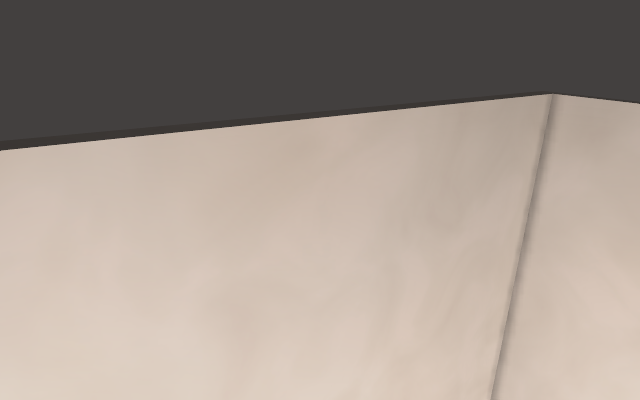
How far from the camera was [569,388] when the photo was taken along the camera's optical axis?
5.278ft

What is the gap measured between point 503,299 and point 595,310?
0.964ft

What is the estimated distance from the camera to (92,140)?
637 mm

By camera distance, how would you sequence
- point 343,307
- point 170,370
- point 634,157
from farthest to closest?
point 634,157, point 343,307, point 170,370

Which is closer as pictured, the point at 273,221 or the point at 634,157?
the point at 273,221

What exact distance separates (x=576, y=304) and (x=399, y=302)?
712mm

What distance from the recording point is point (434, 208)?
4.003ft

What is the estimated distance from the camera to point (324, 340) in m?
1.082

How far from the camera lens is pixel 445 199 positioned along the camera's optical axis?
1242 millimetres

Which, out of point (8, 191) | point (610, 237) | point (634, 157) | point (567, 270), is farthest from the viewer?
point (567, 270)

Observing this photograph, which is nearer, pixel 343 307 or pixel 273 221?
pixel 273 221

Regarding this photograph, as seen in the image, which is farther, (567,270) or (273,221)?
(567,270)

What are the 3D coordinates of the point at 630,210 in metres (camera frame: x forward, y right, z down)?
(1.356, 0.923, 0.031)

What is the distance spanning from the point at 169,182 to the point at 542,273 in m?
1.381

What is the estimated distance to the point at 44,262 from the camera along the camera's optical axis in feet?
2.092

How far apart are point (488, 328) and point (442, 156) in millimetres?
819

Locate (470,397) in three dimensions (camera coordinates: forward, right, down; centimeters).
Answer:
(174.4, 57.5, 75.5)

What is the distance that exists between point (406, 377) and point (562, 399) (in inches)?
26.85

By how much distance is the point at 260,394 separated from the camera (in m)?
0.994

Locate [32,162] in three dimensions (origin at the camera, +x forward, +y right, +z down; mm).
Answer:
(594, -374, -49)

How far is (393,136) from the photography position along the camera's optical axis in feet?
3.385

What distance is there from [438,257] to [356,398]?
450 millimetres

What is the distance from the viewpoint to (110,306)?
71.8 centimetres
